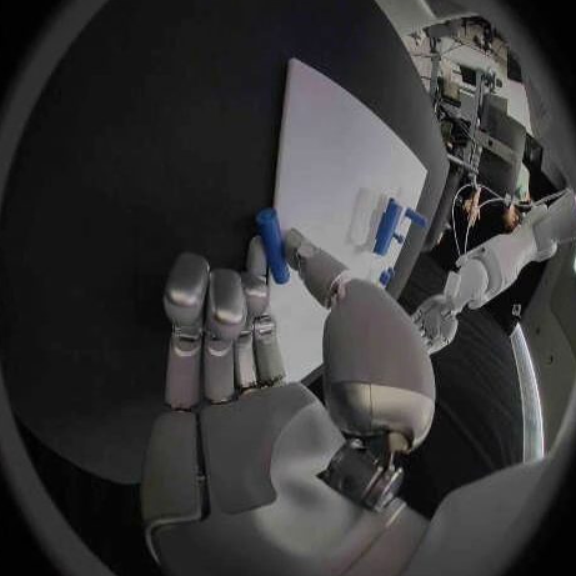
point (164, 226) to the peg @ (273, 246) straight line	0.08 metres
the peg @ (273, 246) camera distance	0.12 metres
estimated 3D distance, point (331, 139) to point (364, 221)	0.09 metres
distance from camera to point (241, 208)	0.11 metres
